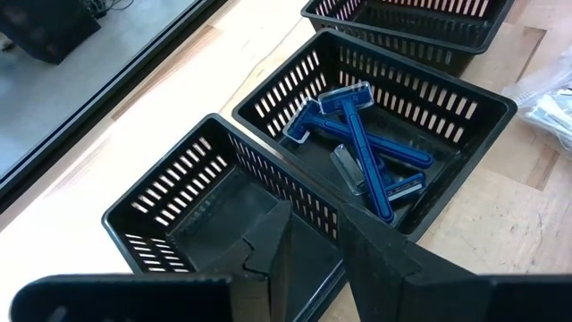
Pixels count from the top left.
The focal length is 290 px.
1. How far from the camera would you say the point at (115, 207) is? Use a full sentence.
The point at (115, 207) sits 201 mm from the camera.
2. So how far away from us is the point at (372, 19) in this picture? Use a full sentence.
Along the camera's viewing axis, the point at (372, 19) is 307 mm out.
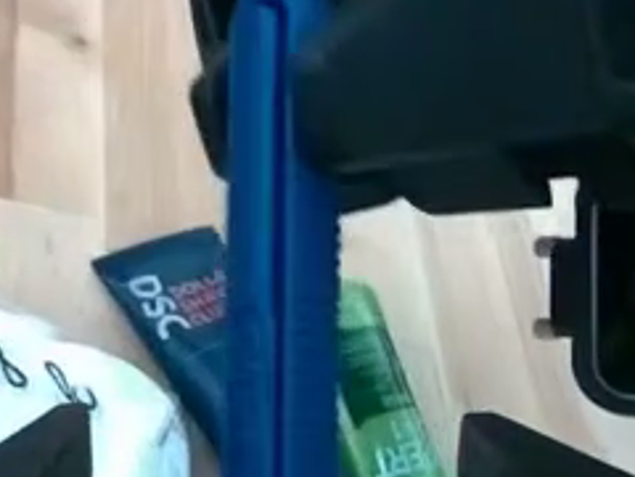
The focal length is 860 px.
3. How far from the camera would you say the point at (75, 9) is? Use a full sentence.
The point at (75, 9) sits 310 mm from the camera.
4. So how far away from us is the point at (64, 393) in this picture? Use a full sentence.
Along the camera's viewing axis, the point at (64, 393) is 209 mm out.
